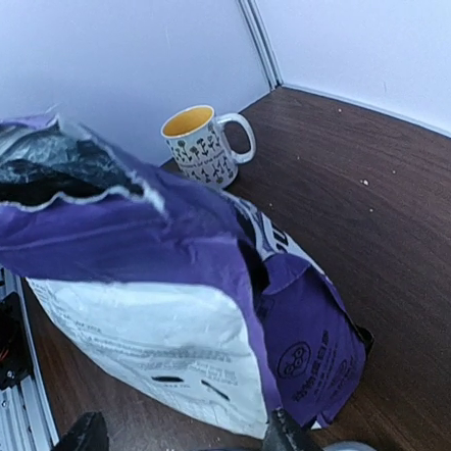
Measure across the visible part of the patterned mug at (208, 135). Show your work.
True size ≈ 13.6 cm
Endpoints: (193, 106), (232, 182)
Size in the image = sqrt((232 - 193)^2 + (182 - 106)^2) = 85 px
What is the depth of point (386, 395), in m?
0.256
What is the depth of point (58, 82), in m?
0.567
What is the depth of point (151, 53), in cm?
61.9
